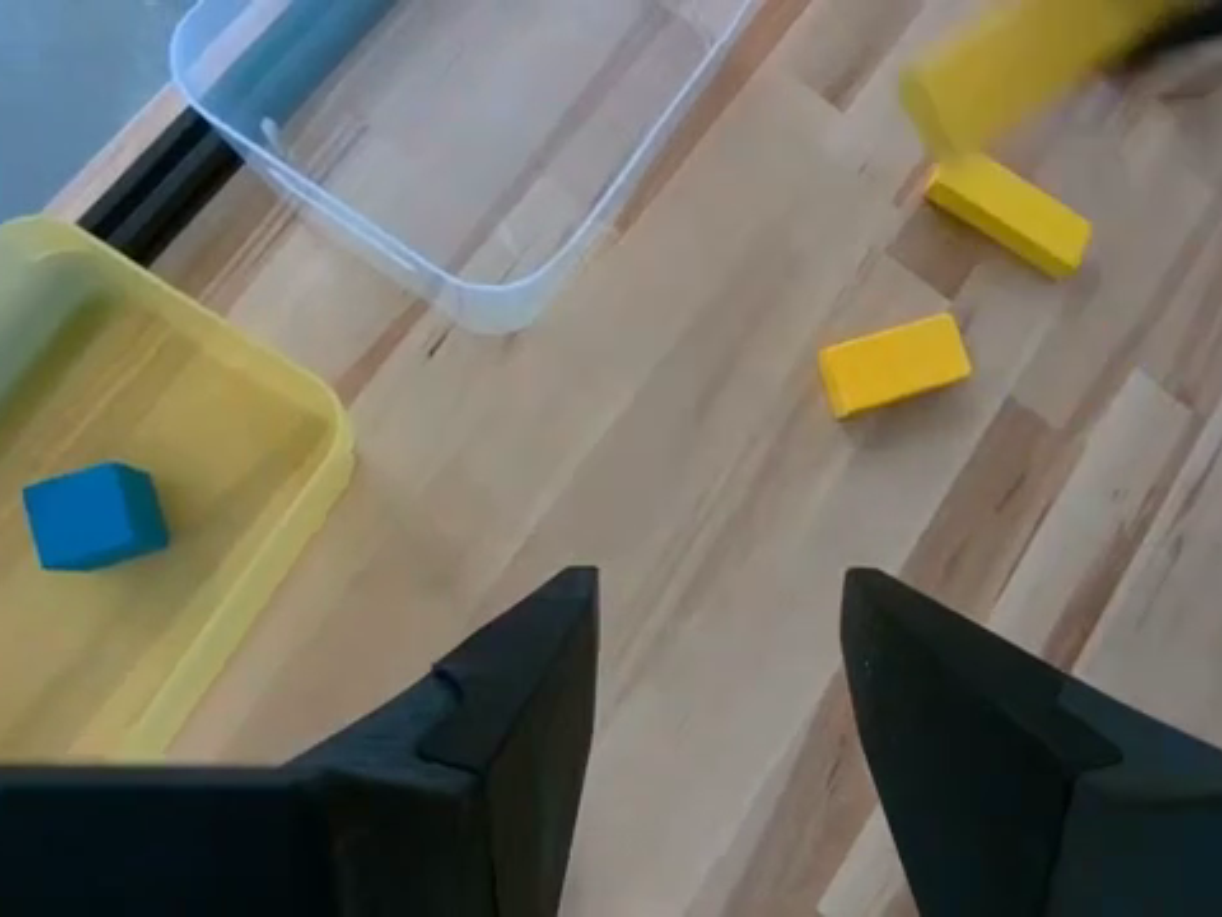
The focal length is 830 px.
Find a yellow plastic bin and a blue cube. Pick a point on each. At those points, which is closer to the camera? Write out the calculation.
Yellow plastic bin: at (57, 370), depth: about 30.4 cm
Blue cube: at (98, 523), depth: about 27.4 cm
Depths: 27.4 < 30.4
Closer to the camera: blue cube
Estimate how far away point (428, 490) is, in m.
0.32
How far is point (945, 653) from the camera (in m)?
0.08
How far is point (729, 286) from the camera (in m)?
0.35
